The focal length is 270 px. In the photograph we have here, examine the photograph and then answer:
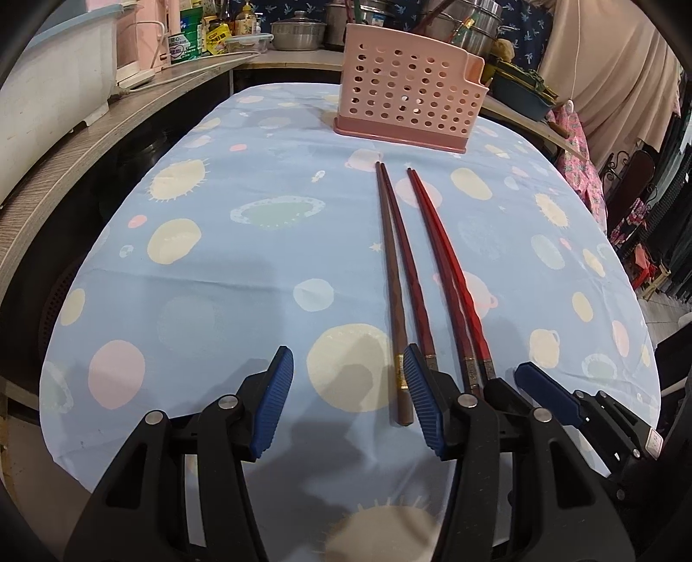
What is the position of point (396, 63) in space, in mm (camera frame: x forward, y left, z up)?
(219, -55, 241)

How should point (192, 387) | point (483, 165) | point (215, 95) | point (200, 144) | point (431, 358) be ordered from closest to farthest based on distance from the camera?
point (192, 387) < point (431, 358) < point (200, 144) < point (483, 165) < point (215, 95)

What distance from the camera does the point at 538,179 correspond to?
1.073 ft

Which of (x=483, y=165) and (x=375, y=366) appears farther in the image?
(x=483, y=165)

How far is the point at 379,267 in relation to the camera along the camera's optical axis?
7.12 inches

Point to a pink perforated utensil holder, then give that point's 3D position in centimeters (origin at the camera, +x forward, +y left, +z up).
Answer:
[406, 93], at (24.8, -6.9, 21.8)

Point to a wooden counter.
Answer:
(87, 134)

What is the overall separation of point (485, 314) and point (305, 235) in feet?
0.465

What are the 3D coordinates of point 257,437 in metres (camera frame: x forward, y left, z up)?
(0.066, 0.026, -0.047)

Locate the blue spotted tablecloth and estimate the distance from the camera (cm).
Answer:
[242,268], 16.5 cm

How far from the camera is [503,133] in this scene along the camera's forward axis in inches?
17.61

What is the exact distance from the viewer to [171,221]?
0.597ft

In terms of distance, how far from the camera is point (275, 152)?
9.92 inches

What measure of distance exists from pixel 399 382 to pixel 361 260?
0.280 feet

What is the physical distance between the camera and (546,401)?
0.117 meters

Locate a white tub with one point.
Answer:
[47, 95]

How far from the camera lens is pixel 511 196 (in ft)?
0.891

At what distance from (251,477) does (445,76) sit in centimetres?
39.2

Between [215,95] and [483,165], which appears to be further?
[215,95]

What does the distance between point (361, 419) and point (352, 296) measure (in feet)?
0.245

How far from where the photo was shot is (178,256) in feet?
0.537
